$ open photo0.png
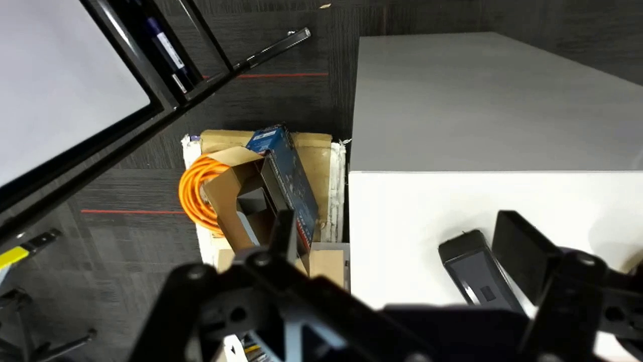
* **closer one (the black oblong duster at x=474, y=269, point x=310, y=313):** point x=310, y=313
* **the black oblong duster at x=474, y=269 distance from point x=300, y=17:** 108.6cm
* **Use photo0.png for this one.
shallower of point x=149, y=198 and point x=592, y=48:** point x=592, y=48
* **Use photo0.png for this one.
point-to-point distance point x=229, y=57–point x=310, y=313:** 134.0cm
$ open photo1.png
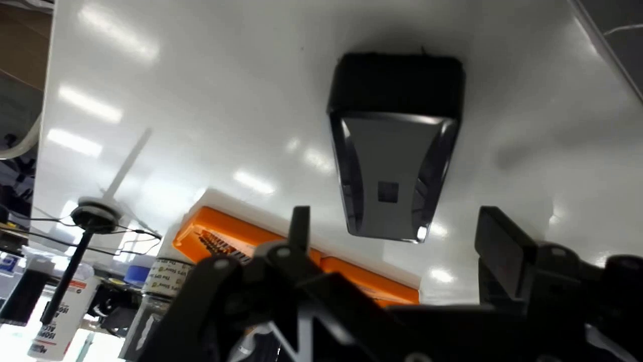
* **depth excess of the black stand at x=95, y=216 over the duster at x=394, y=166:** 25.2cm
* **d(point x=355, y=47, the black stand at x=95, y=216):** 38.7cm
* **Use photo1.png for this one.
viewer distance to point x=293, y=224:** 14.1cm
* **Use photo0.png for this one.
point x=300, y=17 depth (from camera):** 122.6cm
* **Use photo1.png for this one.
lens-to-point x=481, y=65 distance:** 13.5cm
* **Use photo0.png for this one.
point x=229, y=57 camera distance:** 129.6cm
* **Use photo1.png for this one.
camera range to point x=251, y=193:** 28.0cm
